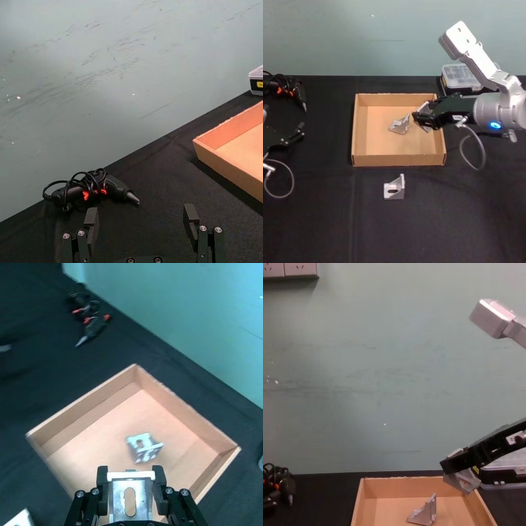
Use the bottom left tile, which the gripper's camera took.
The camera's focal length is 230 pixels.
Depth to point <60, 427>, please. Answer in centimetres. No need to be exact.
32 cm or so.
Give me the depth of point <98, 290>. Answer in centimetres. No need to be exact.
I'd estimate 100 cm.
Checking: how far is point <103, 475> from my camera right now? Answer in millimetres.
Estimated at 149 mm.
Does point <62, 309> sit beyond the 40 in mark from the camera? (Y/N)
N
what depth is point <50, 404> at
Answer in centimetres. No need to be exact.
Roughly 35 cm.
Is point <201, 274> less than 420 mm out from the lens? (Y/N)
N
